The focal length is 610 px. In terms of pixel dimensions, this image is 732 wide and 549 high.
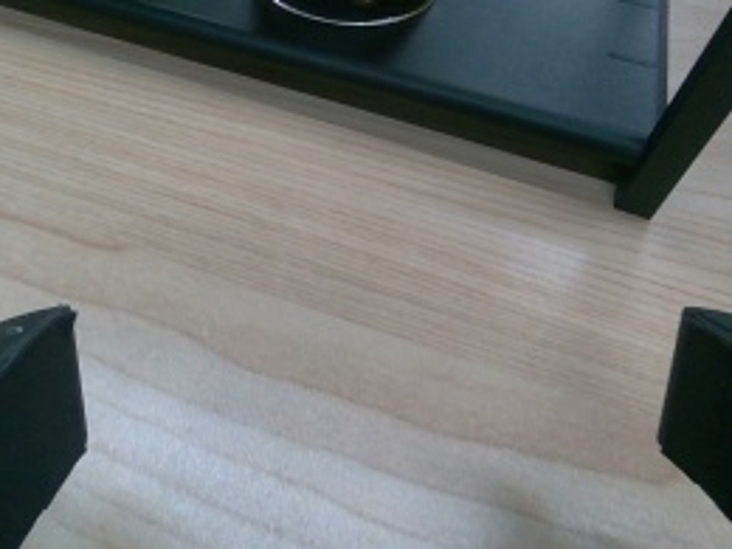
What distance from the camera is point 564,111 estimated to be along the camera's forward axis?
0.571 ft

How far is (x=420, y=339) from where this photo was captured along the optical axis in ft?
0.447

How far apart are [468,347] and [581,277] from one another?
3.8 centimetres

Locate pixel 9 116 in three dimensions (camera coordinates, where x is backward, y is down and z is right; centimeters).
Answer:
(-16.2, -4.4, -9.8)

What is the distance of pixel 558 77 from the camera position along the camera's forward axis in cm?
18.7

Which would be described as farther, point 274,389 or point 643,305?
point 643,305

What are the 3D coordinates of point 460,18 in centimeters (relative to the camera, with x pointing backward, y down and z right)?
(-20.2, -8.3, 3.0)

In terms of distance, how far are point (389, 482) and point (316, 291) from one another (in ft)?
0.151

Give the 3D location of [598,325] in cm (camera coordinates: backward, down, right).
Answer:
(-14.5, 1.2, 5.3)

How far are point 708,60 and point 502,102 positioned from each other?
4.8cm

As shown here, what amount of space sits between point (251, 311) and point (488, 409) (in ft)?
0.179

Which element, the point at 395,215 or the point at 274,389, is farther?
the point at 395,215

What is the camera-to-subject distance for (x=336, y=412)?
12.2cm

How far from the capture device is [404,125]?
0.182 meters

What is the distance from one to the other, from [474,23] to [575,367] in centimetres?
12.0

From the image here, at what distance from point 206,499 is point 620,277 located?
11.1 cm

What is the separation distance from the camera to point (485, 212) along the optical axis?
164 mm

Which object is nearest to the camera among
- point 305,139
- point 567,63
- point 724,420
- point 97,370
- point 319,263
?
point 724,420

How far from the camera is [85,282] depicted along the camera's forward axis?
13.3 cm

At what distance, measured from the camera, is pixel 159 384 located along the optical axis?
12.0cm

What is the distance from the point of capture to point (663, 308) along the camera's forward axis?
0.151m

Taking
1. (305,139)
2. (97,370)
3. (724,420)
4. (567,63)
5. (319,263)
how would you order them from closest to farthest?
(724,420) → (97,370) → (319,263) → (305,139) → (567,63)

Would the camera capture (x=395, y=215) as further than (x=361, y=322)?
Yes
